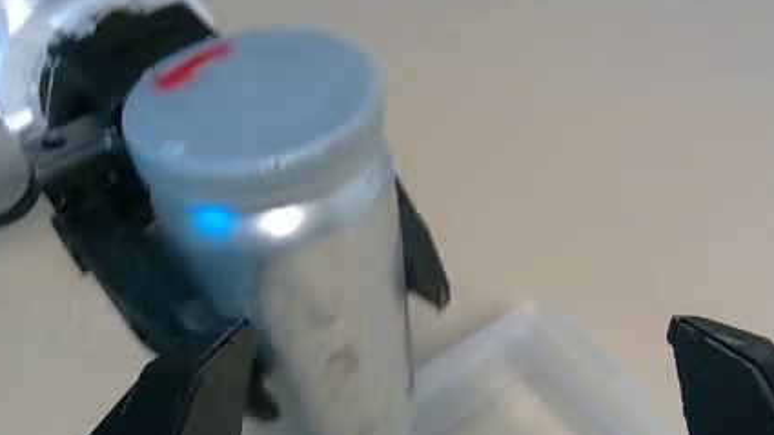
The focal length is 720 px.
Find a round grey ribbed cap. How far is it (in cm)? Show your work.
Location: (254, 119)
Endpoints: (125, 134), (380, 105)
Size in the image = √((380 − 125)² + (134 − 105)²) = 257 px
True size ≈ 4.9 cm
Distance from the camera = focal length × true size / size in the image = 720 × 4.9 / 257 = 13.7 cm
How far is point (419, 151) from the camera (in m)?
0.45
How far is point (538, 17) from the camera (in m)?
0.56
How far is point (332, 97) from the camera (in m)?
0.14
